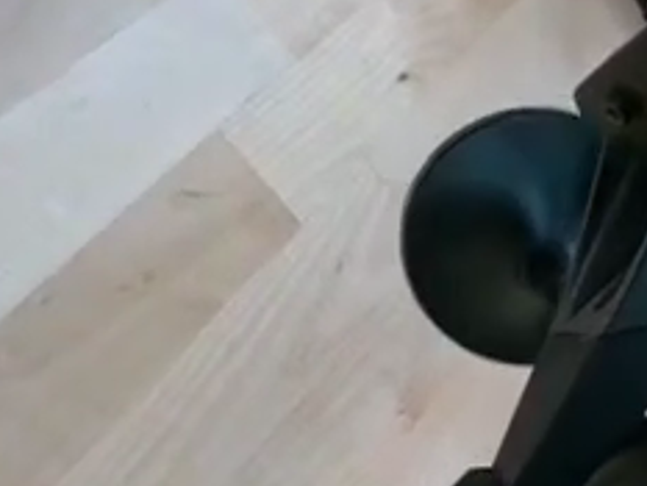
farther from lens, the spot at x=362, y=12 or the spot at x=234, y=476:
spot at x=362, y=12
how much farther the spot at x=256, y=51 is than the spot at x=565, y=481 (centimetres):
26.2
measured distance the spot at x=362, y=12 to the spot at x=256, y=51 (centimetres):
6.1
